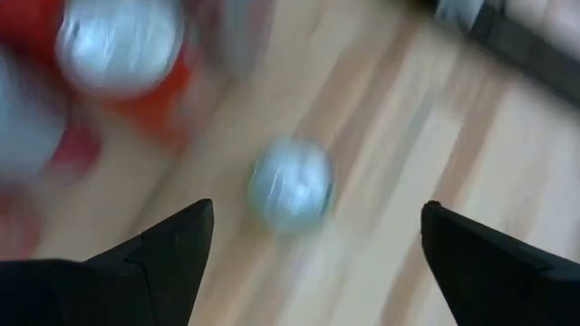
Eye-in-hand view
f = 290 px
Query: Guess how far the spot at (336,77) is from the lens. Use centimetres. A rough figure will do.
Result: 34
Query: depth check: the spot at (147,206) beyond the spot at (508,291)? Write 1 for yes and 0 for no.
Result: 1
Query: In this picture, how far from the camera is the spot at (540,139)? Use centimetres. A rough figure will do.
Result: 38
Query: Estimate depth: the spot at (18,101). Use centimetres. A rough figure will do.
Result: 15
